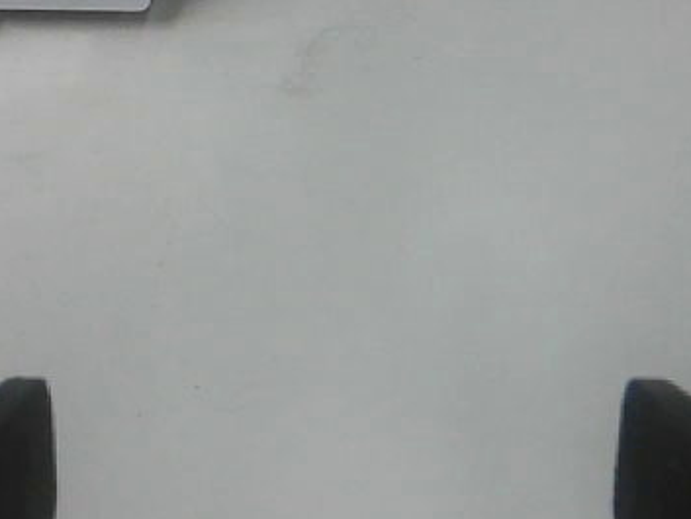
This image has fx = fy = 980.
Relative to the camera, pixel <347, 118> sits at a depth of 48.7 cm.
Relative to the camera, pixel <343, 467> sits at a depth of 37.7 cm.
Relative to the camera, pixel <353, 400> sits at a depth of 39.4 cm.
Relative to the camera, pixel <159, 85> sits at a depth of 50.4 cm.
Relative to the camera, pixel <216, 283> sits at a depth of 42.9 cm.
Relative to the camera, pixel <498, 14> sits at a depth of 53.4 cm.
